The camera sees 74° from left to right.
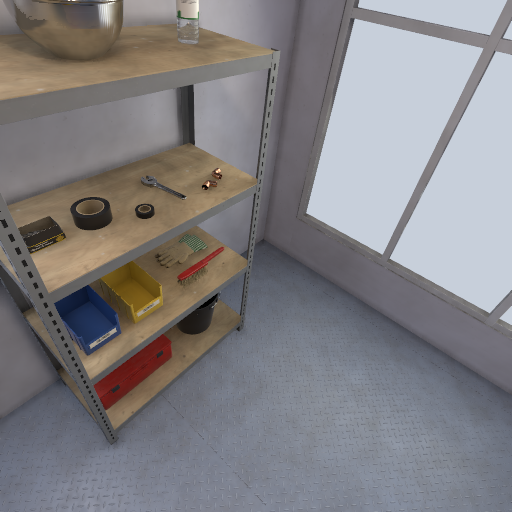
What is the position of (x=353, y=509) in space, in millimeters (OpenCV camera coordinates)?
(421, 1095, 1454)

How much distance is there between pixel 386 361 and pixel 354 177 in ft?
3.651

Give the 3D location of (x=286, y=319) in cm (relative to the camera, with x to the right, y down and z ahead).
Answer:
(19.6, 40.7, 216.0)

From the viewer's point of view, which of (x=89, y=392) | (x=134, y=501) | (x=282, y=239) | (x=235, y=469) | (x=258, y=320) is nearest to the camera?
(x=89, y=392)

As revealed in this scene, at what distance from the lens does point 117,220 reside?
1102mm

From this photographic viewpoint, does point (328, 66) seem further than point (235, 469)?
Yes

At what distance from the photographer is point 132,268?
1.481 m

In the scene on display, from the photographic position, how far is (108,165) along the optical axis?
1328mm

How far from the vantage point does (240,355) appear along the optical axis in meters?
1.938

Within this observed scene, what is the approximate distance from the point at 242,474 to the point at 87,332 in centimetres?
92.5

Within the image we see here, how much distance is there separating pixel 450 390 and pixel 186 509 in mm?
1515

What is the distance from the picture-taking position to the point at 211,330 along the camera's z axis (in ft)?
6.311

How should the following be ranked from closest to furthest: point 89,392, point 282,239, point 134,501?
point 89,392
point 134,501
point 282,239

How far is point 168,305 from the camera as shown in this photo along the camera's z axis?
56.97 inches

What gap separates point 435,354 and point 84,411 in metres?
1.998

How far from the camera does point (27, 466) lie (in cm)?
144.6

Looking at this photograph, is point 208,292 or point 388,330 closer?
point 208,292

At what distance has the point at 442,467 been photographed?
5.291 ft

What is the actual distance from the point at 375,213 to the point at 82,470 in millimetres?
1966

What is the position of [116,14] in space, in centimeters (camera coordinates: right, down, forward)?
(-30.8, -53.3, 74.4)

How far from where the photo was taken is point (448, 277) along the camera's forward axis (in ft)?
6.261

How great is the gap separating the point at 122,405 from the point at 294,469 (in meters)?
0.848

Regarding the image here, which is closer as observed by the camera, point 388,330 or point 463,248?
point 463,248
